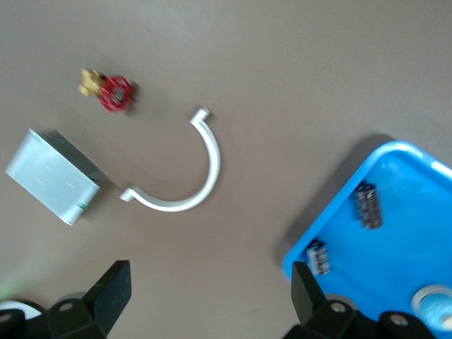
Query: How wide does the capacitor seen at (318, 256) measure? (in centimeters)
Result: The capacitor seen at (318, 256) is roughly 3.0 centimeters across.
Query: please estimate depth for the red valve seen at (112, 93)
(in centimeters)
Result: The depth of the red valve seen at (112, 93) is 37.7 centimeters.
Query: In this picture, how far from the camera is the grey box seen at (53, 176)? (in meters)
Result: Measured from the camera, the grey box seen at (53, 176) is 0.429 meters away.
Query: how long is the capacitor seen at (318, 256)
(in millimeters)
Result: At full length, the capacitor seen at (318, 256) measures close to 51 millimeters.
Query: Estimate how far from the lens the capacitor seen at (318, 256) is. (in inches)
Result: In camera coordinates, the capacitor seen at (318, 256) has a depth of 16.2 inches.
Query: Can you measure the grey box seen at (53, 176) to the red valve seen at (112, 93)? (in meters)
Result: In the real scene, the grey box seen at (53, 176) and the red valve seen at (112, 93) are separated by 0.173 meters, point to point.
